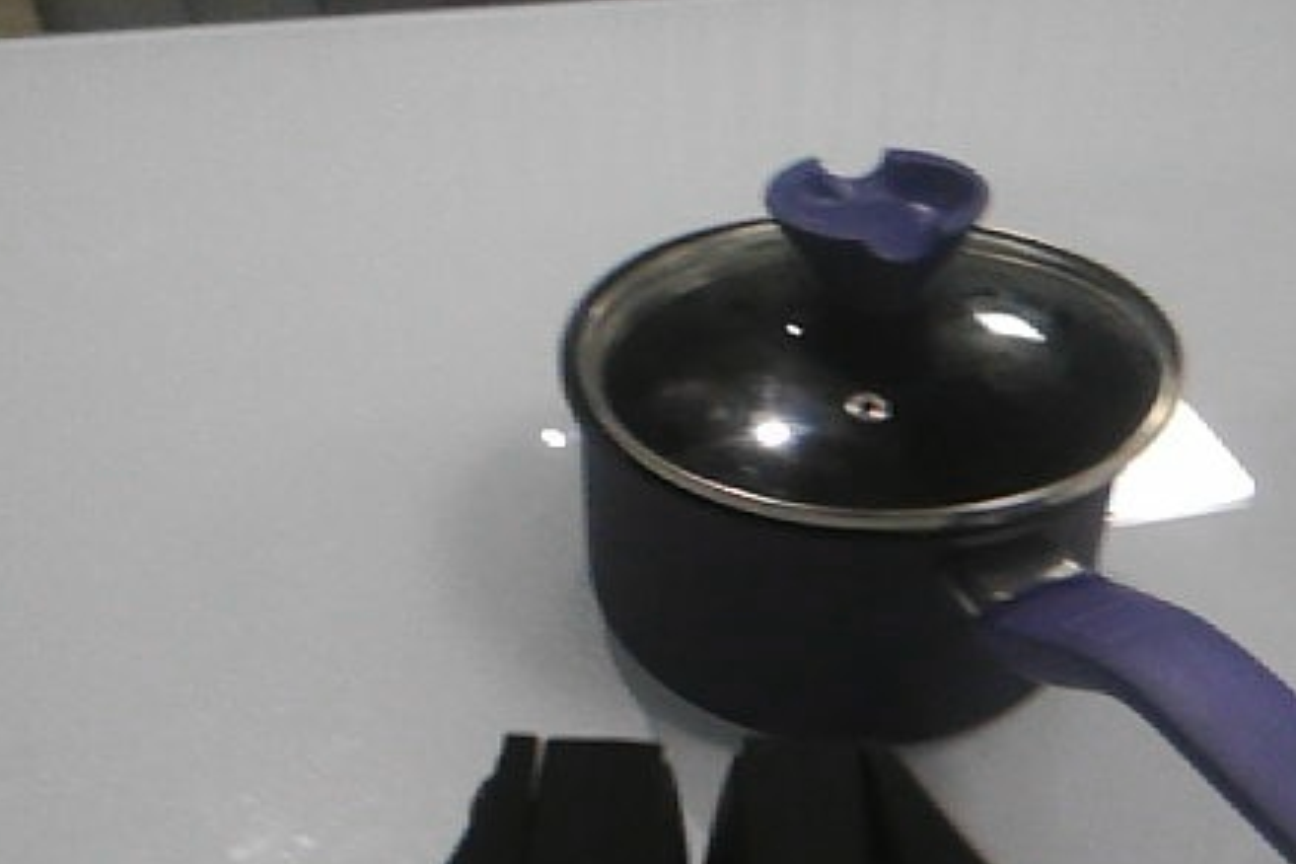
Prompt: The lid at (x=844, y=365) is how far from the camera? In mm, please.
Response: 392

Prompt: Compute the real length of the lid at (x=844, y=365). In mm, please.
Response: 177

